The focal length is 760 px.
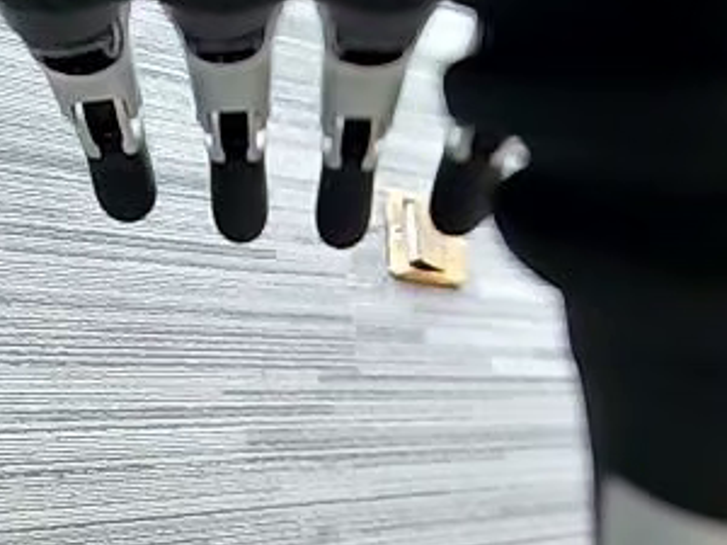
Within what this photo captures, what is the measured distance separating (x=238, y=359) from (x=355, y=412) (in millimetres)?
128

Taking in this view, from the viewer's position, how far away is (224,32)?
11.7cm

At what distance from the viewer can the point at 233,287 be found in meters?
0.689

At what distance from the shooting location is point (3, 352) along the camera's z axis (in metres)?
0.576

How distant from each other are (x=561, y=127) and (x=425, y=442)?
722 mm

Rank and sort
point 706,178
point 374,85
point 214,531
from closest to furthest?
1. point 706,178
2. point 374,85
3. point 214,531

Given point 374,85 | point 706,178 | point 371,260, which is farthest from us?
point 371,260

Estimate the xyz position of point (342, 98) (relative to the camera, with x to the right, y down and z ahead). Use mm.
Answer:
(-4, -33, 150)

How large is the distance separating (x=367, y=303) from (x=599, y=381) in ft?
2.282

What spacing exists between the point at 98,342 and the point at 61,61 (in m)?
0.524

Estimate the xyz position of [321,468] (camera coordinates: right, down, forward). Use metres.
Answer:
(-0.039, 0.183, 0.687)

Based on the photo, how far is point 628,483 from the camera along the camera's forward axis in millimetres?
65

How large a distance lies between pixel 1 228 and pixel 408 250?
389mm

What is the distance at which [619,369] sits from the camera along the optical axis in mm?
61

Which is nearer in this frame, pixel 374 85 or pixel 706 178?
pixel 706 178

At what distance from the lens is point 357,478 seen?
703 mm

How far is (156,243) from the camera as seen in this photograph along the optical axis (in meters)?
0.663

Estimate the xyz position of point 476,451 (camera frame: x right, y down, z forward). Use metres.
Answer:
(0.120, 0.191, 0.787)

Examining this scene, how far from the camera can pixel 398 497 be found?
2.366 feet

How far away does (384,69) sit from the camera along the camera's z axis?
0.137m

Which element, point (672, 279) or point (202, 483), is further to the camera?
point (202, 483)

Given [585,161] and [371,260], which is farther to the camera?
[371,260]
